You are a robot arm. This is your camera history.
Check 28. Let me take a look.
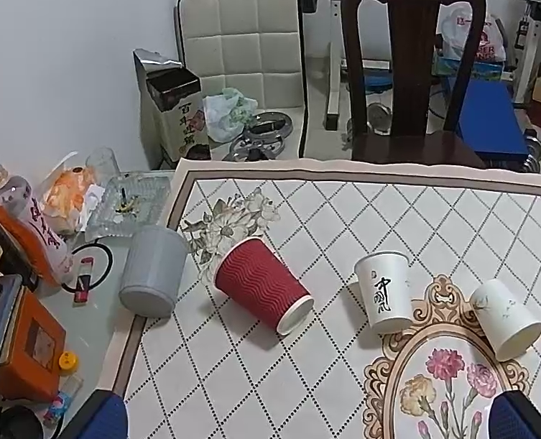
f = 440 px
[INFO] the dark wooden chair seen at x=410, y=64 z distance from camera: 47 inches
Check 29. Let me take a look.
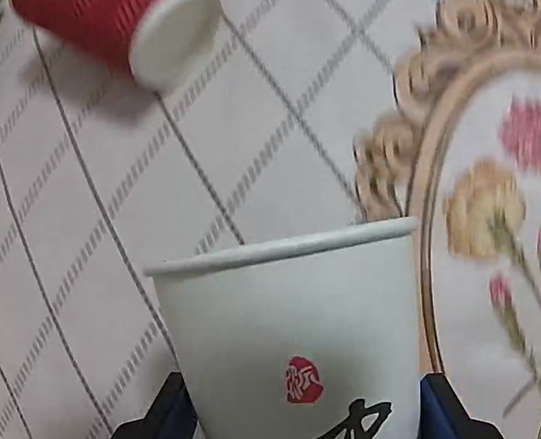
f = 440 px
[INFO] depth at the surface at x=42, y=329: 9 inches
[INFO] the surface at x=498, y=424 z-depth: 7 inches
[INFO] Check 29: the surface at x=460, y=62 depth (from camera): 9 inches
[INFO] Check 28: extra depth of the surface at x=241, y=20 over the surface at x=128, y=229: 24 inches
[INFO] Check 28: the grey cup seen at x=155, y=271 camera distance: 22 inches
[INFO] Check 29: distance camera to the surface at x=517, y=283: 7 inches
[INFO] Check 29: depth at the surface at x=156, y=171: 9 inches
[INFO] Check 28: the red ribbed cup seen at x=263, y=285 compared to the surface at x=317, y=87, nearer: The red ribbed cup seen at x=263, y=285
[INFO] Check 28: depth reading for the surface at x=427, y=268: 24 inches
